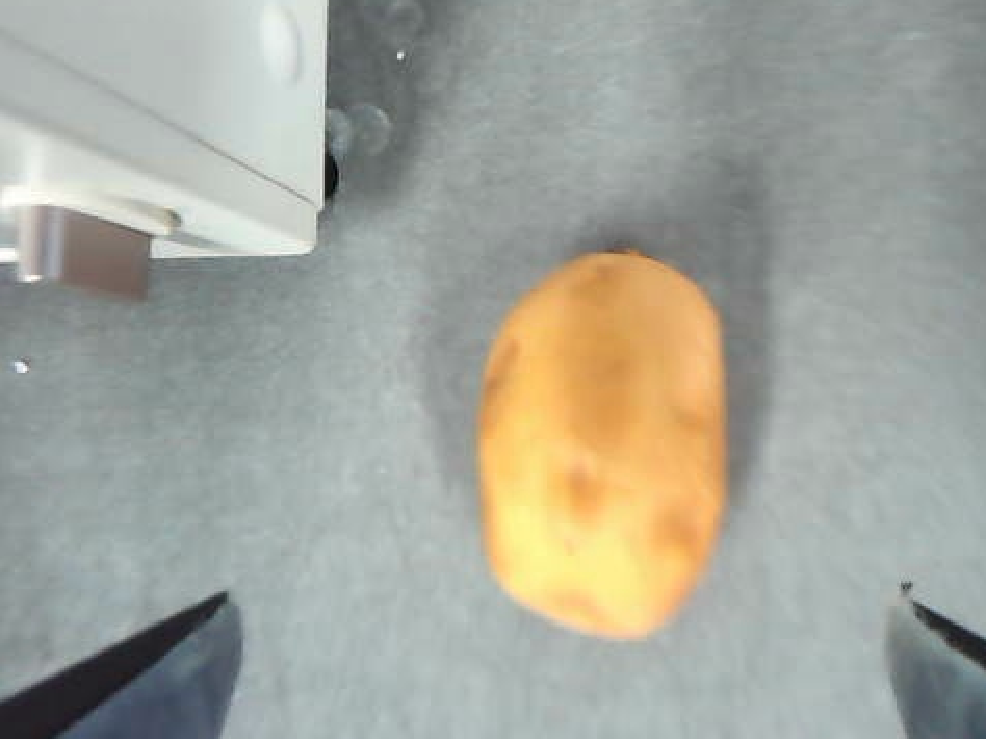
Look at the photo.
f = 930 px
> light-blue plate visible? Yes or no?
No.
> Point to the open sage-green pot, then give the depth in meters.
No open sage-green pot in view, so I can't say.
> Point to the orange-brown potato, then give the depth in meters.
(604, 442), 0.218 m
